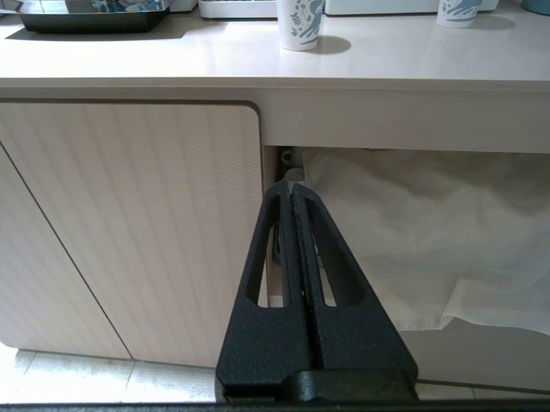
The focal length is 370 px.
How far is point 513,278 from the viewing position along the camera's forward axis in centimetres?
77.2

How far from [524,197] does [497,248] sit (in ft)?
0.364

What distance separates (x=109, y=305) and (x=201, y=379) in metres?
0.377

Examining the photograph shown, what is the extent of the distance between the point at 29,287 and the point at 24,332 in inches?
10.87

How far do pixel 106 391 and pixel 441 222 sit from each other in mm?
1008

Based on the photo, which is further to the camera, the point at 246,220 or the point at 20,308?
the point at 20,308

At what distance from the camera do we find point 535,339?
2.773 feet

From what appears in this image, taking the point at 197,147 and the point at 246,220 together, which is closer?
the point at 197,147

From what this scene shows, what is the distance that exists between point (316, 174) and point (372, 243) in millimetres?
186

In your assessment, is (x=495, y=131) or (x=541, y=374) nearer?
(x=495, y=131)

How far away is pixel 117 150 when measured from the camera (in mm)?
554

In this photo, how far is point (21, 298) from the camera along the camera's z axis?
2.921 ft

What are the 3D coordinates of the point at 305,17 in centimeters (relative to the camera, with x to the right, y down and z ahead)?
(4.0, -24.9, 49.4)

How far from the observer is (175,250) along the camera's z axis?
0.706 meters

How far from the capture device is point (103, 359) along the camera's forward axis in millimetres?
1111

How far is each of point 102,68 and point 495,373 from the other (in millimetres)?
1127

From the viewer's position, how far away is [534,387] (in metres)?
1.005

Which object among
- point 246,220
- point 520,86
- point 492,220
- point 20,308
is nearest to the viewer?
point 520,86

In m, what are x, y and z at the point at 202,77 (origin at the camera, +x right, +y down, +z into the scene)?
(-0.093, -0.165, 0.474)

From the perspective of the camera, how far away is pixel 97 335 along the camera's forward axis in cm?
98.8

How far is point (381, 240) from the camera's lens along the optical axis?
78.2 centimetres

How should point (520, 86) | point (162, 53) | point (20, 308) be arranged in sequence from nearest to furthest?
1. point (520, 86)
2. point (162, 53)
3. point (20, 308)

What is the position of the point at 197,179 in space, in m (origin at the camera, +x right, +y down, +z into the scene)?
(-0.121, -0.042, 0.581)
